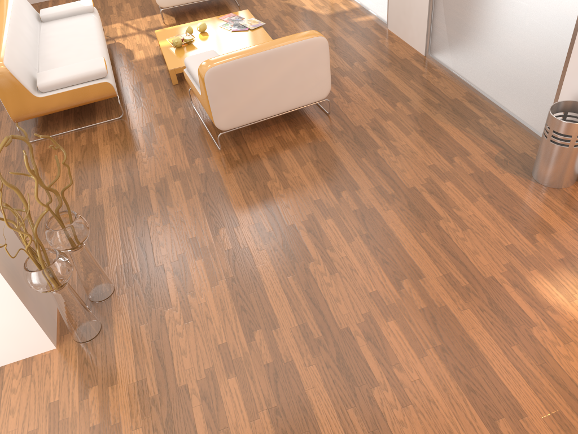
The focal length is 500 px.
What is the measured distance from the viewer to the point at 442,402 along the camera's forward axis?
2101 millimetres

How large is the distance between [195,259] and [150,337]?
1.76ft

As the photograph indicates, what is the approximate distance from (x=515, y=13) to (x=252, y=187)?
80.1 inches

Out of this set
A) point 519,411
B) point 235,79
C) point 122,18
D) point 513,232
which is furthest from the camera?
point 122,18

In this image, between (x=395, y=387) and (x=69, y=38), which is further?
(x=69, y=38)

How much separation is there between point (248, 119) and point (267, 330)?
65.6 inches

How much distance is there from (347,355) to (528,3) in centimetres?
244

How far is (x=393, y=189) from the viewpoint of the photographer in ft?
10.3

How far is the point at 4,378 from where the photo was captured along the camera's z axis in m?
2.42

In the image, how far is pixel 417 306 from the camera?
2.47 metres

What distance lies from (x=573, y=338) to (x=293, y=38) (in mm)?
2421

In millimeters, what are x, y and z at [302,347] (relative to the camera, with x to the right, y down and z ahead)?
(65, 617, 2365)

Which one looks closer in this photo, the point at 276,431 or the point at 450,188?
the point at 276,431

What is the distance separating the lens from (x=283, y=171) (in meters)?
3.40

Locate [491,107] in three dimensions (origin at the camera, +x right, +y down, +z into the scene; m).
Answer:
(1.50, -0.81, 3.70)

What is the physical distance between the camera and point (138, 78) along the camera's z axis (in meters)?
4.70

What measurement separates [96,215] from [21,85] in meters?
1.31

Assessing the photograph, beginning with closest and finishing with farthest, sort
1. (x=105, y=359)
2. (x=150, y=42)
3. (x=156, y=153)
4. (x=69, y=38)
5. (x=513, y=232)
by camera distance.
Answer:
1. (x=105, y=359)
2. (x=513, y=232)
3. (x=156, y=153)
4. (x=69, y=38)
5. (x=150, y=42)

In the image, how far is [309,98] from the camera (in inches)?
144

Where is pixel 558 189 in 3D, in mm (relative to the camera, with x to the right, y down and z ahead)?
(1603, -163, 2977)

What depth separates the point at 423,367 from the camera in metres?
2.23

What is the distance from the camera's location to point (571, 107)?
2.88 meters

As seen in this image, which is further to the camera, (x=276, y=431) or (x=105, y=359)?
(x=105, y=359)
